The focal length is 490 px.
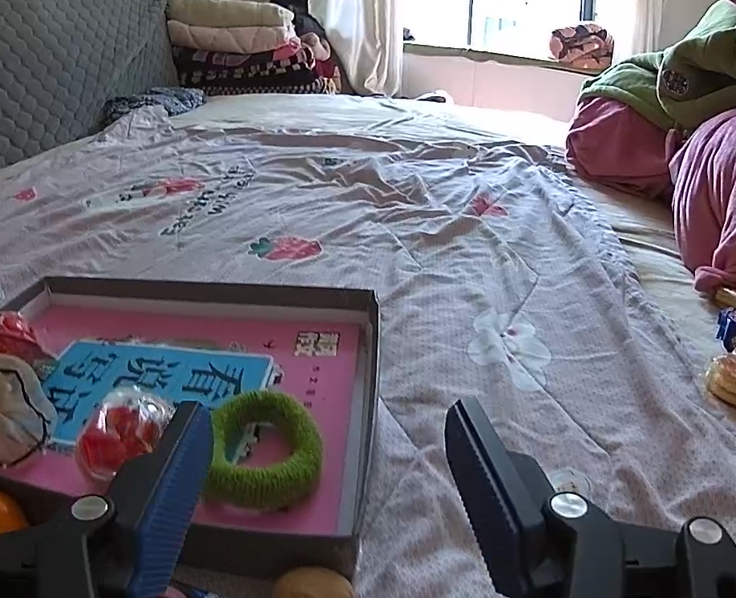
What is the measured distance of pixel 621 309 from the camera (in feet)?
1.28

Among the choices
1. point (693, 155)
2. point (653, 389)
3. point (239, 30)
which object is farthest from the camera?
point (239, 30)

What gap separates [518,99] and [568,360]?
2.77 m

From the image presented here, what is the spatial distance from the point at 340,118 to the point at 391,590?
125.9 cm

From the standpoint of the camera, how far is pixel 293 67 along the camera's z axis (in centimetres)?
182.2

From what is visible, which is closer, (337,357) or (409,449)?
(409,449)

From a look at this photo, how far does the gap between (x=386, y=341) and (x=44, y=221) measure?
1.560 ft

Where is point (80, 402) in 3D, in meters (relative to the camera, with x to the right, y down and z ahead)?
(-0.186, 0.069, 0.277)

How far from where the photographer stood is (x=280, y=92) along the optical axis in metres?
1.84

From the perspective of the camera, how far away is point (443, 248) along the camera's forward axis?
0.53m

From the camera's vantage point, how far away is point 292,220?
573 millimetres

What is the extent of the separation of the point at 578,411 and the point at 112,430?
281 mm

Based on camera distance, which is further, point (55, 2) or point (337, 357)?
point (55, 2)

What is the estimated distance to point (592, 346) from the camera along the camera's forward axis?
0.37 metres

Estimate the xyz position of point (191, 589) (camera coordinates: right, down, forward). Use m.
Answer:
(-0.066, 0.114, 0.158)

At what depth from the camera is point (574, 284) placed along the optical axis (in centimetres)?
45.9

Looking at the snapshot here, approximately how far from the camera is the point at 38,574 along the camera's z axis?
52mm

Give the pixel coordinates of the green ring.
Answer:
(265, 447)
